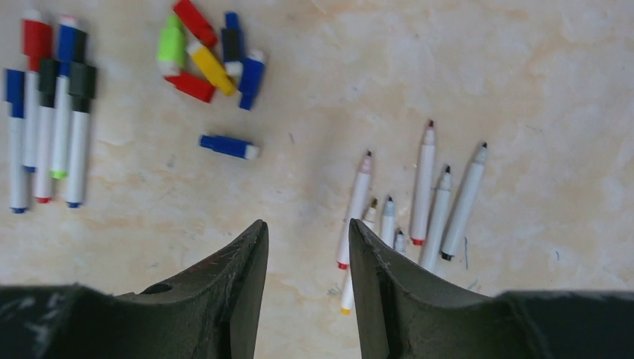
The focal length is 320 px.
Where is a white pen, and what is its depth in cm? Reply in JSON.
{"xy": [454, 235], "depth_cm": 22.8}
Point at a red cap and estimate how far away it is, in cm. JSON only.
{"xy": [36, 30], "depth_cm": 21.9}
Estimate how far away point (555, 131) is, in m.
0.224
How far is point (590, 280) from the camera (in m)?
0.235
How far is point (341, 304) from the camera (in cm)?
23.8
